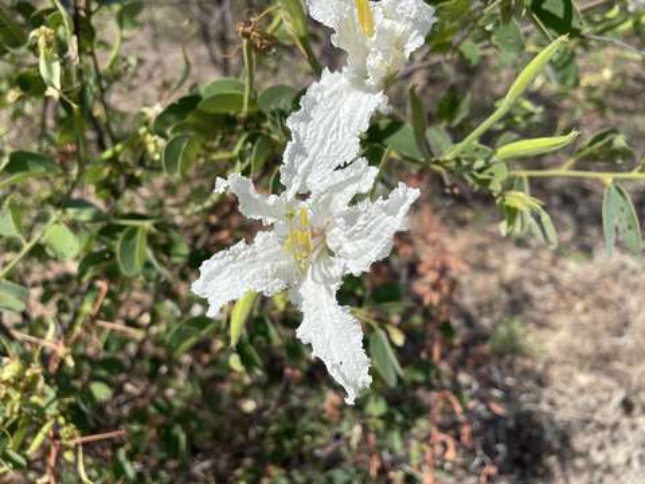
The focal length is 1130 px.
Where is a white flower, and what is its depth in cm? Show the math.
Position in the image: (311, 258)
Endpoints: (300, 339), (337, 170)
Span in the image = √((337 − 300)² + (339 − 170)²) = 173 px
Physical span ≈ 6.0 cm
Depth = focal length × physical span / span in the image = 1130 × 6.0 / 173 = 39.2 cm
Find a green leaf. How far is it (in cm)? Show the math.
Position in the image: (621, 219)
Endpoints: (612, 183), (632, 253)
Span in the image = √((632 − 612)² + (253 − 183)²) = 73 px
Physical span ≈ 2.9 cm
Depth = focal length × physical span / span in the image = 1130 × 2.9 / 73 = 44.9 cm
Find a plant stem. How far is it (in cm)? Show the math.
Position in the image: (249, 74)
Endpoints: (247, 113), (249, 41)
Span in the image = √((249 − 247)² + (113 − 41)²) = 72 px
Physical span ≈ 2.6 cm
Depth = focal length × physical span / span in the image = 1130 × 2.6 / 72 = 40.8 cm
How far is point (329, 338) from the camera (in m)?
0.390
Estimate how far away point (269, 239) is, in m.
0.397
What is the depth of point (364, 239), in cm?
38.6
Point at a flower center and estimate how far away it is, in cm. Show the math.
Position in the image: (300, 237)
Endpoints: (300, 209), (303, 269)
Span in the image = √((303 − 300)² + (269 − 209)²) = 60 px
Physical span ≈ 2.1 cm
Depth = focal length × physical span / span in the image = 1130 × 2.1 / 60 = 39.5 cm
